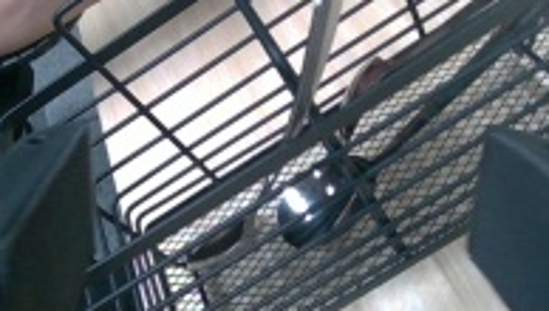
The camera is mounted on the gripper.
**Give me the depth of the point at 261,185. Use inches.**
roughly 11.1 inches

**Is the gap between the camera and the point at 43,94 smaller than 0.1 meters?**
no

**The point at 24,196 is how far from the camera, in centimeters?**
roughly 7.3 centimeters

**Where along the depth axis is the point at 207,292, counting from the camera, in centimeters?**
roughly 29.1 centimeters

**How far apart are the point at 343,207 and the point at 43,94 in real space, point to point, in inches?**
roughly 4.9 inches

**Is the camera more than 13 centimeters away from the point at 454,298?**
yes

